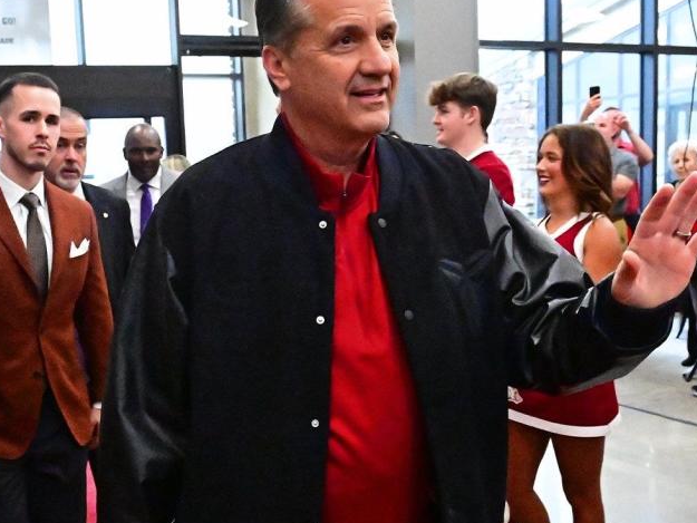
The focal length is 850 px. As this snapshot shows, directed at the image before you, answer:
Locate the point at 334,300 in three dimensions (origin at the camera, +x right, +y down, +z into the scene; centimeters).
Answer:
(-2, 6, 128)

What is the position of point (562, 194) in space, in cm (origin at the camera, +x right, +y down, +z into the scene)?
(69, -22, 270)

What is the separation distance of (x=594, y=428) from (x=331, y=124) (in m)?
1.61

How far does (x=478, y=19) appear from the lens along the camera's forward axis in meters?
7.65

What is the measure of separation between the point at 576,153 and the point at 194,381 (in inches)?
68.7

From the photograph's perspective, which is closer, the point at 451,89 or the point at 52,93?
the point at 52,93

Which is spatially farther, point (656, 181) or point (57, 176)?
point (656, 181)

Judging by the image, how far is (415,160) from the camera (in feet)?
4.70

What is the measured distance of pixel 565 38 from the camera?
27.1 ft

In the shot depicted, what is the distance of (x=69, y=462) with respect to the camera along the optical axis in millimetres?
2374

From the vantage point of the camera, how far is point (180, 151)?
270 inches

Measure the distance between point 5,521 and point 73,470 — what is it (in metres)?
0.21

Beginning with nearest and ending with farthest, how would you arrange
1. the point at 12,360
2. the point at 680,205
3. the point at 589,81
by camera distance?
1. the point at 680,205
2. the point at 12,360
3. the point at 589,81

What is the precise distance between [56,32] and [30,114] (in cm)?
449

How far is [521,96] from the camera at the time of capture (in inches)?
323

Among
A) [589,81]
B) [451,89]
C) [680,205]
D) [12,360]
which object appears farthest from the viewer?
[589,81]

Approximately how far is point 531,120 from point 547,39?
2.63 ft

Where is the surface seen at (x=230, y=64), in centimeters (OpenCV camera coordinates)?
(-98, -164, 705)

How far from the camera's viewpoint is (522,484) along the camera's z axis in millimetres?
2689

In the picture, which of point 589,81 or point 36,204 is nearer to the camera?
point 36,204

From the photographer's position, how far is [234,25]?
6.98 meters

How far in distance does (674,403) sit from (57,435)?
394cm

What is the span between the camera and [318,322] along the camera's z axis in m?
1.27
